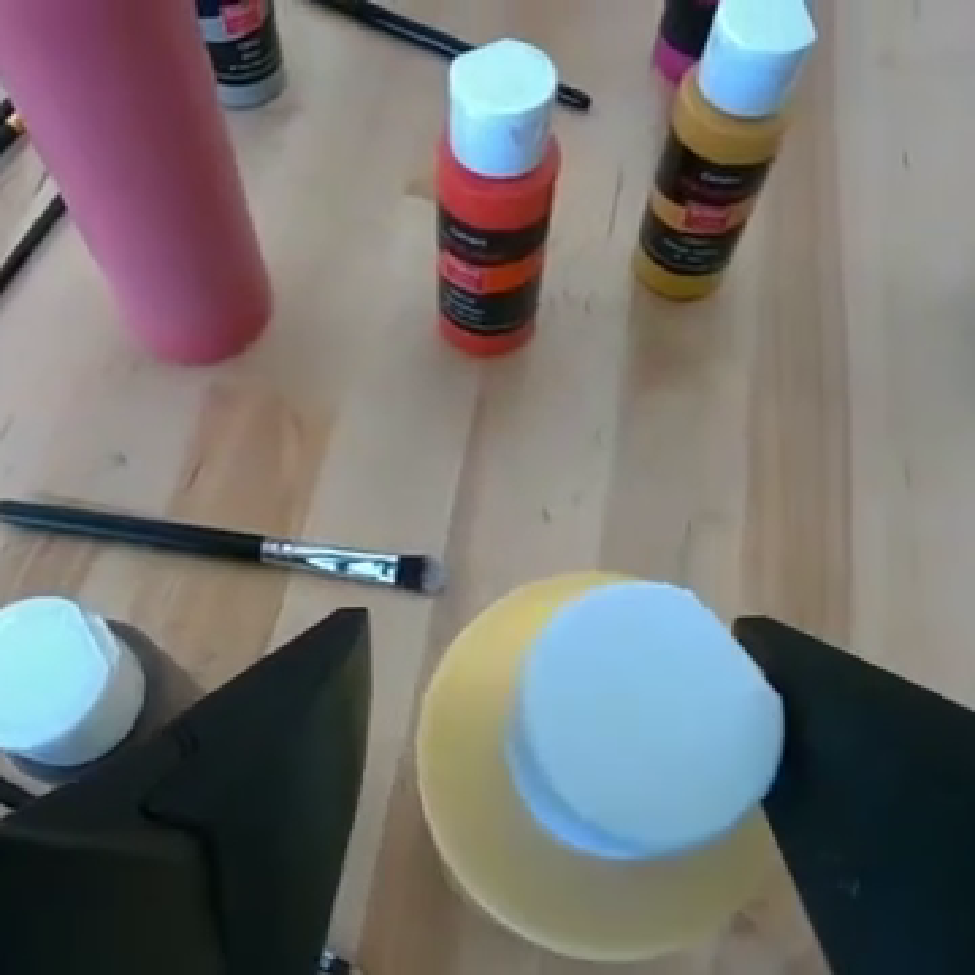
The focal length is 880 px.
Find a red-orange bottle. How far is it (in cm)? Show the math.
Position in the image: (494, 196)
Opposite edges: (434, 197), (553, 197)
Size in the image = 553 - 434 = 119 px
Actual size ≈ 3.3 cm
Depth = focal length * actual size / size in the image = 880 * 3.3 / 119 = 24.4 cm
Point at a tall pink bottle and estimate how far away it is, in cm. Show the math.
Position in the image: (128, 163)
Opposite edges: (62, 198), (220, 113)
Size in the image = sqrt((220 - 62)^2 + (198 - 113)^2) = 179 px
Actual size ≈ 4.6 cm
Depth = focal length * actual size / size in the image = 880 * 4.6 / 179 = 22.6 cm
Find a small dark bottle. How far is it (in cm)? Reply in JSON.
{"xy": [47, 686], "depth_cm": 14.9}
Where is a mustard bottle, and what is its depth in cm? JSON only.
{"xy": [716, 153], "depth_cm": 24.9}
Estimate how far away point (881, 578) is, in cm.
27.2
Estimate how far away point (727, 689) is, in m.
0.090
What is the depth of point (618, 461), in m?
0.285
